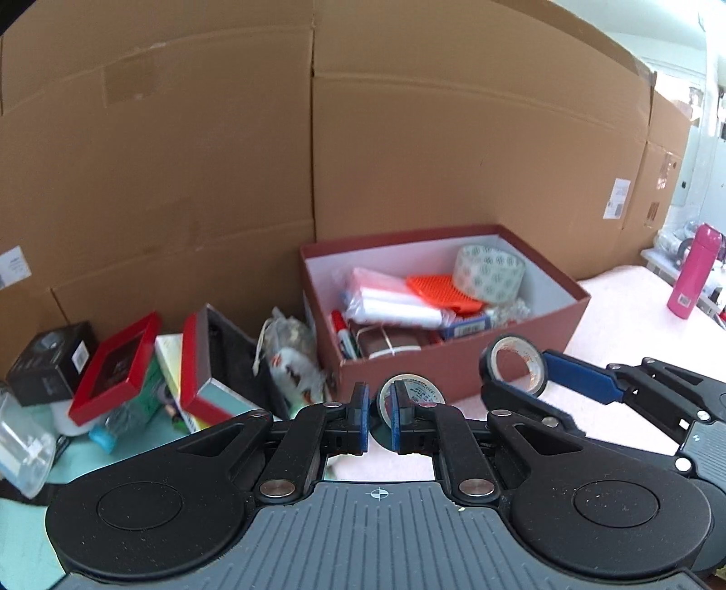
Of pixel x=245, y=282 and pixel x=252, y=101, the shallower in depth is pixel x=252, y=101.
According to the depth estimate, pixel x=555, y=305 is 36.9 cm from the camera.
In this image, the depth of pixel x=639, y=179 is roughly 52.5 cm.
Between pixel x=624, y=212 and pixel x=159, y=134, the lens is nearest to pixel x=159, y=134.
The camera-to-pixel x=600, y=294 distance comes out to 52.7 cm.
